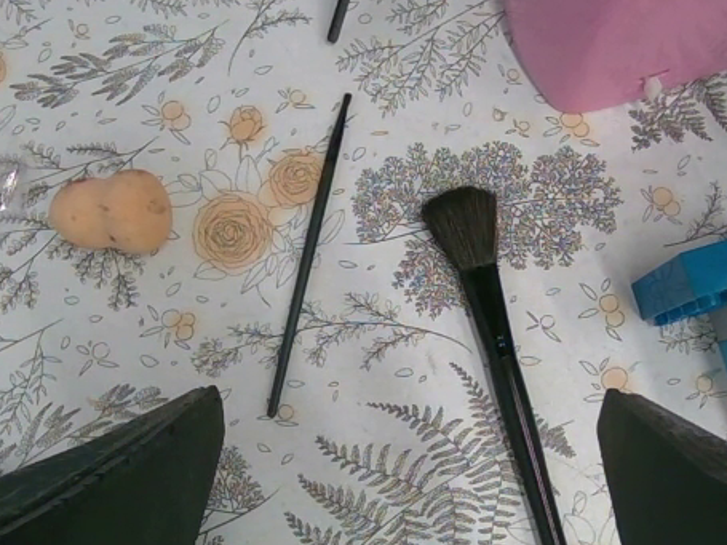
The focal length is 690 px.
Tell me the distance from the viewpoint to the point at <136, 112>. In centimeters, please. 36.4
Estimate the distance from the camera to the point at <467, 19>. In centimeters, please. 36.3
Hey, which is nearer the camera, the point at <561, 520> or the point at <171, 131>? point at <561, 520>
